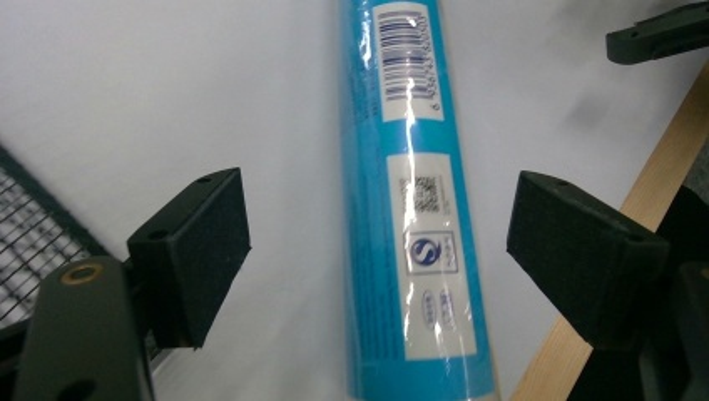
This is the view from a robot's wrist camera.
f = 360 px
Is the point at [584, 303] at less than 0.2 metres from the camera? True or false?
True
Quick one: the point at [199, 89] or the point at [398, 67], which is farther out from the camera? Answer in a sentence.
Ranking the point at [398, 67] and the point at [199, 89] by depth, the farther comes out as the point at [199, 89].
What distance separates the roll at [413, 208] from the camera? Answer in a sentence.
Seen from the camera, the roll at [413, 208] lies at a depth of 0.14 metres.
